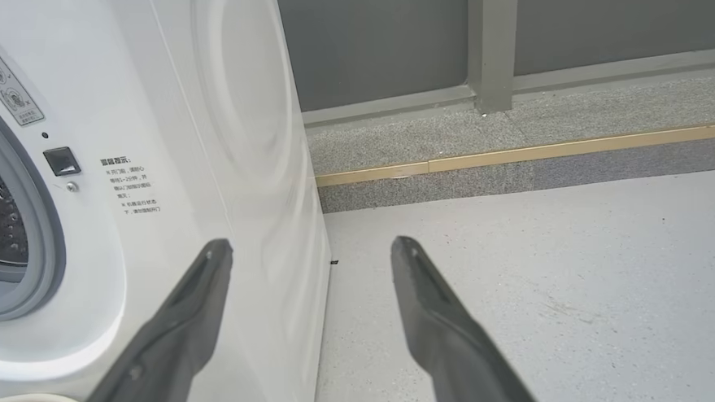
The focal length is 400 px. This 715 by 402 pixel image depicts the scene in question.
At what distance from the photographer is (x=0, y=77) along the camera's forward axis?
0.874 feet

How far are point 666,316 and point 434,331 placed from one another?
82.2 cm

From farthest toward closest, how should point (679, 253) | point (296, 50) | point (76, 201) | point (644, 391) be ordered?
point (296, 50), point (679, 253), point (644, 391), point (76, 201)

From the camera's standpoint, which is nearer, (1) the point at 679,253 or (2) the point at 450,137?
(1) the point at 679,253

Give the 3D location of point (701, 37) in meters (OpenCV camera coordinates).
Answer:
(1.019, -0.486, 1.287)

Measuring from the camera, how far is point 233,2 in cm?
44.8

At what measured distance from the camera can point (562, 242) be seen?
903 millimetres

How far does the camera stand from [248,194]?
1.401ft

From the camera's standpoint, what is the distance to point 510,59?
3.748 ft

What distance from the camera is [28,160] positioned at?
30.4 cm

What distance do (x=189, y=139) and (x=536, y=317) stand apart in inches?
26.60

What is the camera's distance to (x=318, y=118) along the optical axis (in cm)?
133.7

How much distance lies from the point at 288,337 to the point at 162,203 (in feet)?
0.948

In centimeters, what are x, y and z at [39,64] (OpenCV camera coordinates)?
(-20.8, -9.0, 24.2)

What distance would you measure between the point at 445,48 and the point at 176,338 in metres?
1.321

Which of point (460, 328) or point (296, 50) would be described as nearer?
point (460, 328)

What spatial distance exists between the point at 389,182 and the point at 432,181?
0.358ft

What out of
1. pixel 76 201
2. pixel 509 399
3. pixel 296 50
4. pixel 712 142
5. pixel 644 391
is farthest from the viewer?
pixel 296 50

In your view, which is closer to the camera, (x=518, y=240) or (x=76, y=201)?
(x=76, y=201)

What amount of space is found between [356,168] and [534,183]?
0.447m

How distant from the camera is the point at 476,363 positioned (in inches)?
2.96

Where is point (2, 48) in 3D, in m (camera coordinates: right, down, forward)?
(-0.230, -0.100, 0.236)

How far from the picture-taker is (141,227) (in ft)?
1.005
